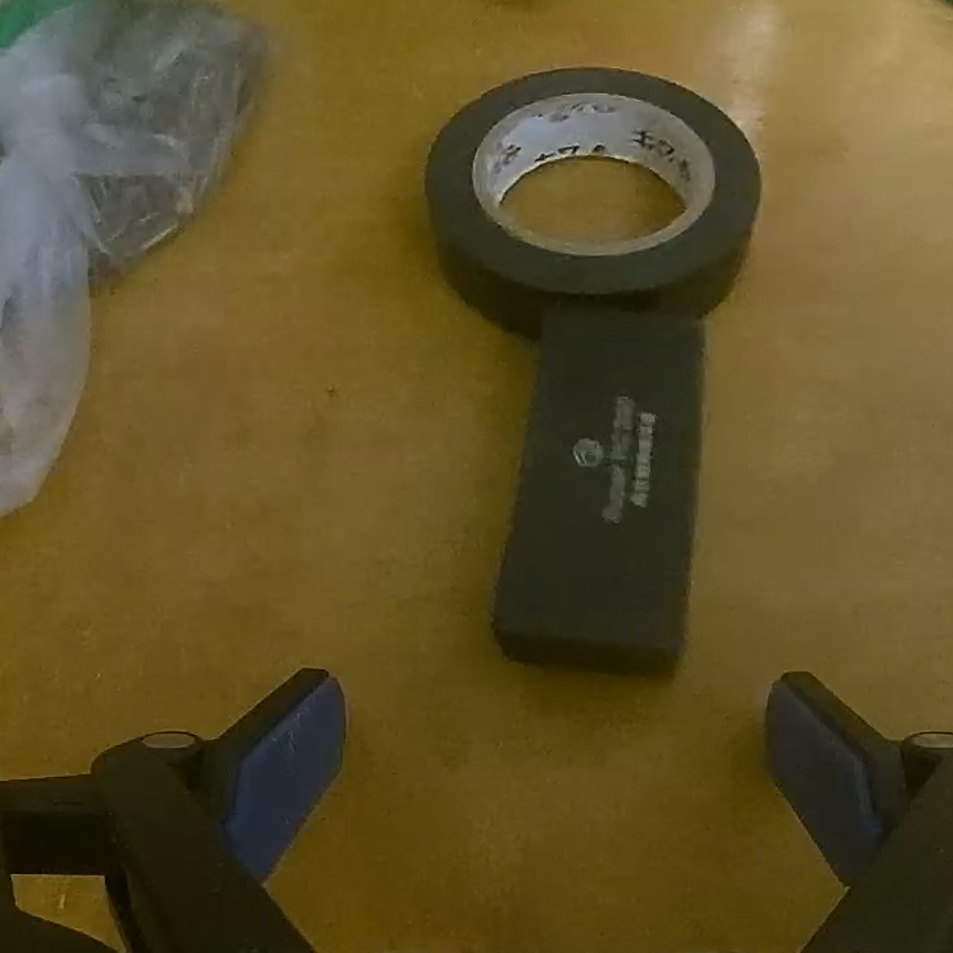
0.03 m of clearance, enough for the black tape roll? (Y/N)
N.
